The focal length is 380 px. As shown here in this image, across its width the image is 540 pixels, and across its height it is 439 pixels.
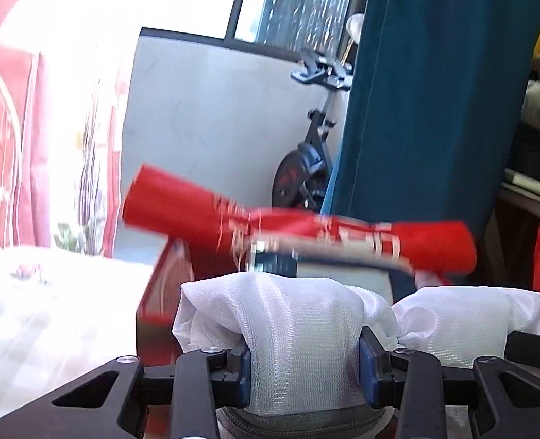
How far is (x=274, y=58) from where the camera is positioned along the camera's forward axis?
2011 millimetres

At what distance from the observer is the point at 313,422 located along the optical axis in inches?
4.76

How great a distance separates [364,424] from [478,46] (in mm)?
557

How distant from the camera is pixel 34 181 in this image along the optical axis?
1.966 ft

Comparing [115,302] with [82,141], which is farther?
[82,141]

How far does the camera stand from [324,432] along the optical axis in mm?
123

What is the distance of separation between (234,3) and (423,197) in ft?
6.029

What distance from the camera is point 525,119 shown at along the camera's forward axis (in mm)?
642

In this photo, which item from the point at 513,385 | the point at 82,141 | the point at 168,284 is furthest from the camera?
the point at 82,141

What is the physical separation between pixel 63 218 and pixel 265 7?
1813mm

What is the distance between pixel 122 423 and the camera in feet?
0.219

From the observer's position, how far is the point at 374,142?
1.816ft

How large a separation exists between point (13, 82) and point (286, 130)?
178.6 cm

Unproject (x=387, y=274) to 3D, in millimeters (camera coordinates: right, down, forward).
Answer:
(114, 53, 361)

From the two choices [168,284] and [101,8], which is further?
[101,8]

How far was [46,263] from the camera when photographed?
504 millimetres

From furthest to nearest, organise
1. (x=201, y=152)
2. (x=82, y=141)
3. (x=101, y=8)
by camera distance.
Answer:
(x=201, y=152) > (x=82, y=141) > (x=101, y=8)

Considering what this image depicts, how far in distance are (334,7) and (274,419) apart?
251.8 cm

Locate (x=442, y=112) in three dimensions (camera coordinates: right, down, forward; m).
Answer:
(0.254, -0.163, 0.520)

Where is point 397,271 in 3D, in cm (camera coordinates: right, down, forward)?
(12.6, 5.1, 36.8)

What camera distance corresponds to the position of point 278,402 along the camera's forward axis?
0.117m

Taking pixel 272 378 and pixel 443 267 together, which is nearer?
pixel 272 378

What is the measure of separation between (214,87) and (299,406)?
201.4cm
